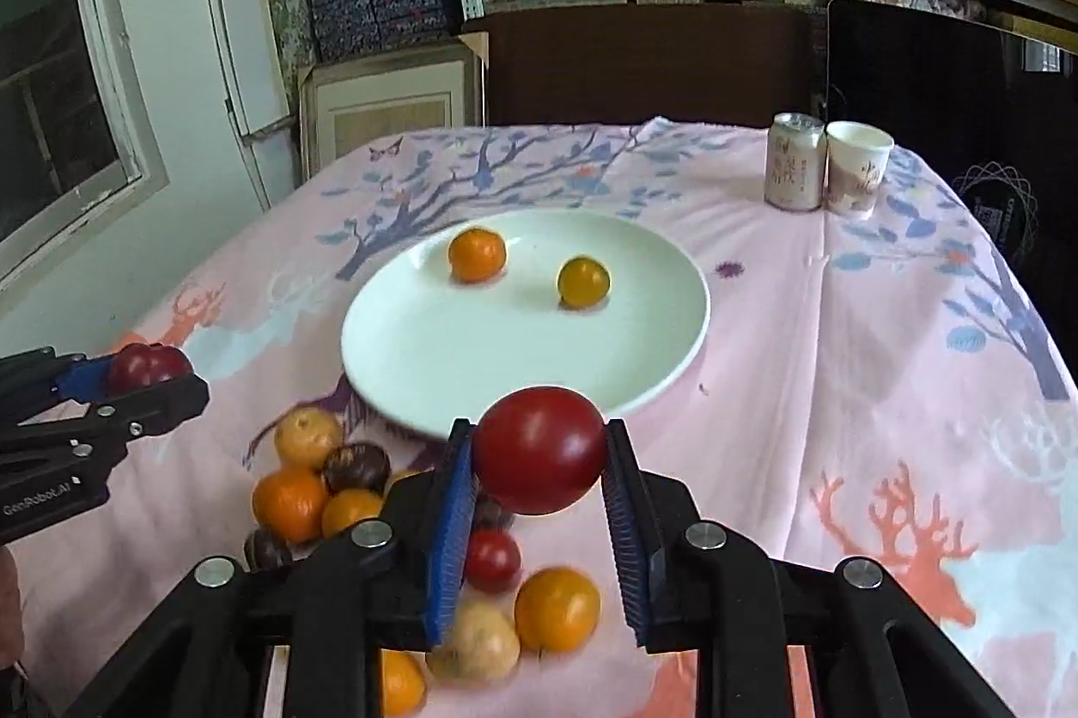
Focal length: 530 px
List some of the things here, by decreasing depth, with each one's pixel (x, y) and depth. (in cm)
1. beverage can: [795, 161], 46.8 cm
2. white paper cup: [858, 154], 42.8 cm
3. white plate: [427, 349], 37.5 cm
4. dark purple round fruit: [361, 465], 27.7 cm
5. dark purple round fruit: [489, 514], 24.7 cm
6. dark purple round fruit: [263, 549], 20.9 cm

